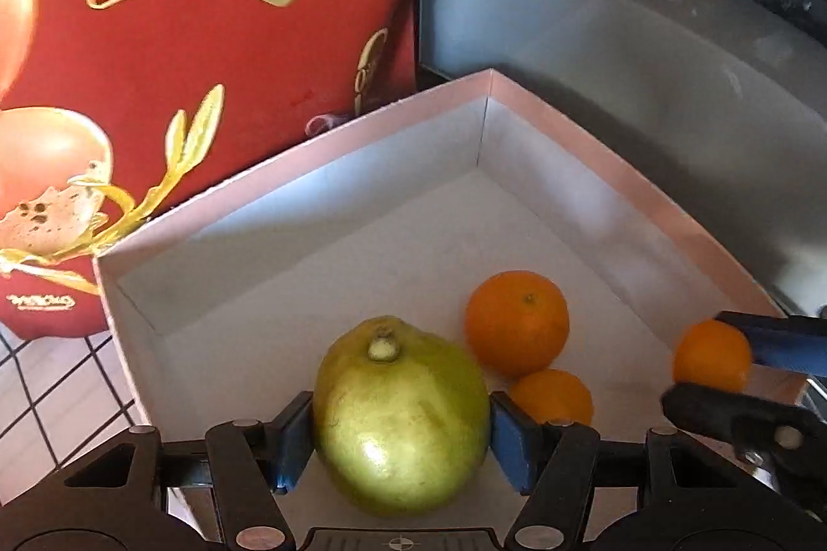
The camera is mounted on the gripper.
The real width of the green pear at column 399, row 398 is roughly 4.7 cm.
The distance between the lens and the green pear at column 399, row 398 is 11.2 cm.
